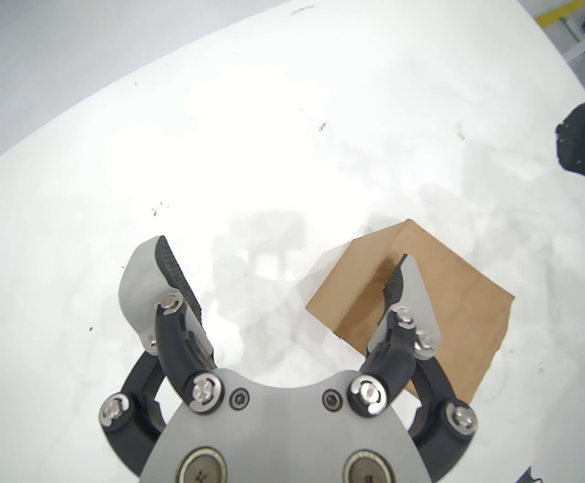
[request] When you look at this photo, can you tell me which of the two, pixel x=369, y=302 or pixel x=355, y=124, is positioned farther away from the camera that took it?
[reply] Pixel x=355, y=124.
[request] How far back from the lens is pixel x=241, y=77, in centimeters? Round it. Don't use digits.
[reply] Twenty-one centimetres.
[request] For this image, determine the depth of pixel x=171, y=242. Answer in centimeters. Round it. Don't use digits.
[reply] Nineteen centimetres.
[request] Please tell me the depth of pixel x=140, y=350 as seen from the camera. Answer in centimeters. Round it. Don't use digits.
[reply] Eighteen centimetres.
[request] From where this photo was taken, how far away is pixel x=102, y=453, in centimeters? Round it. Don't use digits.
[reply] Sixteen centimetres.
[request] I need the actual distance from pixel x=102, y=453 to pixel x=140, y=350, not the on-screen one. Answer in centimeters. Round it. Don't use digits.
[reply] Ten centimetres.
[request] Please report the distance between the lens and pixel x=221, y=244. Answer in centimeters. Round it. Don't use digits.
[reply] Nineteen centimetres.
